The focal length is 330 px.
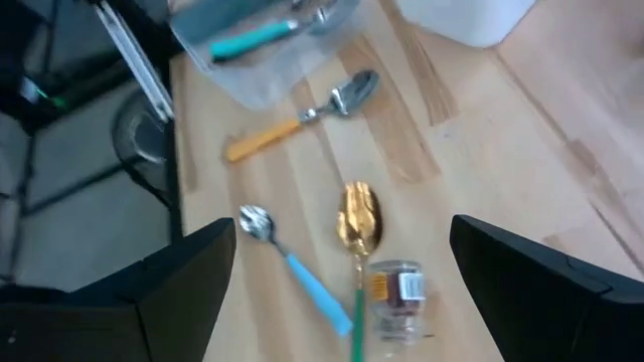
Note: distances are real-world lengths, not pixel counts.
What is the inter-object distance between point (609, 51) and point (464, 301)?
0.253 m

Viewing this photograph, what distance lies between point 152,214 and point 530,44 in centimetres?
155.2

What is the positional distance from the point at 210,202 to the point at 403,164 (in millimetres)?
213

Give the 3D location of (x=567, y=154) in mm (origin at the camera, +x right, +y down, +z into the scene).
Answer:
(203, -20, 267)

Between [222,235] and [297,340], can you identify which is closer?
[222,235]

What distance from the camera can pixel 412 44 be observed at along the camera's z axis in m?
0.357

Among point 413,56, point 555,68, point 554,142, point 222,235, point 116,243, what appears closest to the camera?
point 222,235

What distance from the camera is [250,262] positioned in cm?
32.5

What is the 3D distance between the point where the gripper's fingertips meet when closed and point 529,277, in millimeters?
52

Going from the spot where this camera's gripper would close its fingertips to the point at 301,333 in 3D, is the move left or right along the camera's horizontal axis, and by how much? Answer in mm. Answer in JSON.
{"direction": "left", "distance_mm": 27}

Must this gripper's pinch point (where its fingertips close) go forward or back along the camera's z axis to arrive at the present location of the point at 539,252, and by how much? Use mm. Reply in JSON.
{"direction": "back", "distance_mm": 33}

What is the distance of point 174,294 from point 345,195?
22.2 cm

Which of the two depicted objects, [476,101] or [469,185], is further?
[476,101]

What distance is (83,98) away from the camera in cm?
52.1

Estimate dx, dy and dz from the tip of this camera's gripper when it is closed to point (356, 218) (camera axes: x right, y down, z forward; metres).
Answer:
(0.021, 0.016, 0.172)

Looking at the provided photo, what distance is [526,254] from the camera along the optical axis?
0.248ft

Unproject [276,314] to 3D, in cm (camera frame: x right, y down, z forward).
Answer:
(-4.0, 12.3, 29.7)

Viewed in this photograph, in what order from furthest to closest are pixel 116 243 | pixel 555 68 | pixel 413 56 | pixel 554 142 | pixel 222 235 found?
pixel 116 243
pixel 413 56
pixel 555 68
pixel 554 142
pixel 222 235

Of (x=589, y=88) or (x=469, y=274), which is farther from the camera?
(x=589, y=88)

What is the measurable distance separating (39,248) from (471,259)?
7.156ft

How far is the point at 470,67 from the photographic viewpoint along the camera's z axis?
324 millimetres

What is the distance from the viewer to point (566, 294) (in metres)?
0.064

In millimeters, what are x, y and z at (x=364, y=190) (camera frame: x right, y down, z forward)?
(38, 10, 278)

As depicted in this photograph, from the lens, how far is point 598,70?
282mm

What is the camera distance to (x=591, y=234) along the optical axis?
24.1cm

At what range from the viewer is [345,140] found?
1.117ft

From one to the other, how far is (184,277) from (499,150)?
28.7 centimetres
